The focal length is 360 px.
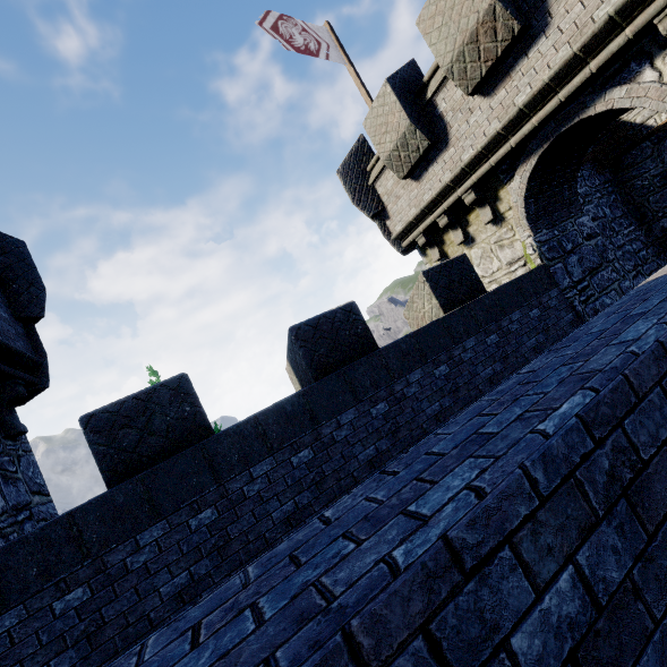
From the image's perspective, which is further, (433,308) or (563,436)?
(433,308)

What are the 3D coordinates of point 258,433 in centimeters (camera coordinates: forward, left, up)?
(470, 95, -128)

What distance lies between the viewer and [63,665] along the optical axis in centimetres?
357

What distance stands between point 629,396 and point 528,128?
6.51 metres

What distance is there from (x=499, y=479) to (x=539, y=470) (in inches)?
8.2

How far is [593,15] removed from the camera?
16.8 ft

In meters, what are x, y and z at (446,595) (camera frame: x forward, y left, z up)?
(1.30, -0.40, -0.93)

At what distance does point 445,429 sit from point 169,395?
398 cm

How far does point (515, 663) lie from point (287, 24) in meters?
13.1

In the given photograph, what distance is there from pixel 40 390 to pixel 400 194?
9219mm

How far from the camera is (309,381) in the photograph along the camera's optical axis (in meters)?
5.98

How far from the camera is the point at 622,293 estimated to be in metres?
8.10

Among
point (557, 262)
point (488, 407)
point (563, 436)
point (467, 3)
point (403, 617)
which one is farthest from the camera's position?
point (557, 262)

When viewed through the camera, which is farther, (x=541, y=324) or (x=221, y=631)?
(x=541, y=324)

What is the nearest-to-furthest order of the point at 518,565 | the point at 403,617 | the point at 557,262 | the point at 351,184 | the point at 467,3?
1. the point at 403,617
2. the point at 518,565
3. the point at 467,3
4. the point at 557,262
5. the point at 351,184

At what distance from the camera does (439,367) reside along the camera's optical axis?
233 inches

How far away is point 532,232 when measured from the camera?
7603 mm

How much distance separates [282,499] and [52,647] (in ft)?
8.03

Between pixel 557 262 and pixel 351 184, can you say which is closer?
pixel 557 262

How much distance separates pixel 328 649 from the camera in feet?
3.72

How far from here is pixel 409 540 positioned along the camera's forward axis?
54.5 inches

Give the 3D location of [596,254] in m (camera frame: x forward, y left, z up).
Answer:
(8.17, -6.06, 1.83)

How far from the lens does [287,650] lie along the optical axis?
115cm
